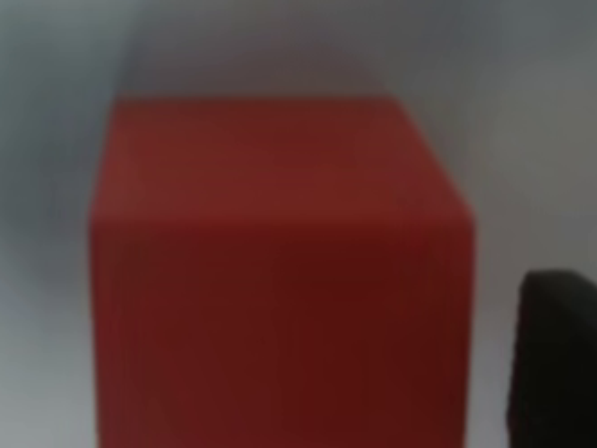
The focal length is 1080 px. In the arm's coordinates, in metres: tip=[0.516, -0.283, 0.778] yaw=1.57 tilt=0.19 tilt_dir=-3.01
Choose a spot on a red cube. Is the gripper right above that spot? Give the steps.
Red cube: at (282, 285)
Spot straight below the gripper: (194, 344)
Error right in the image: about 0.008 m
Error up in the image: about 0.013 m
Image right, in the arm's axes = (cos(yaw), sin(yaw)) = (cos(1.57), sin(1.57)) = (0.001, 1.000)
Image up, in the arm's axes = (-sin(yaw), cos(yaw)) = (-1.000, 0.001)
Move = error right * image right + error up * image up = 0.008 * (0.001, 1.000) + 0.013 * (-1.000, 0.001) = (-0.013, 0.008) m
Goal = tip + move = (0.516, -0.283) + (-0.013, 0.008) = (0.503, -0.275) m
Distance to move = sqrt((-0.013)^2 + 0.008^2) = 0.015 m
Lined up (within 0.02 m)? 0.015 < 0.02, so yes
